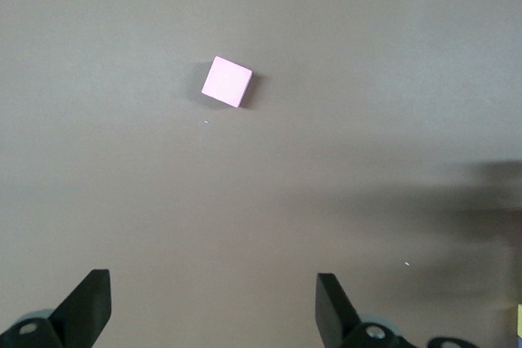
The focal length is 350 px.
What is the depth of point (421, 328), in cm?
63.8
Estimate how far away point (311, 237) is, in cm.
62.4
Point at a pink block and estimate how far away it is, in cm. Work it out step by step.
Location: (228, 78)
Edges: (219, 99), (234, 63)
Size in the image = √((234 - 219)² + (99 - 63)²) = 39 px
Real size ≈ 5.8 cm
Depth = focal length × real size / size in the image = 350 × 5.8 / 39 = 52.1 cm
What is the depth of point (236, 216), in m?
0.626
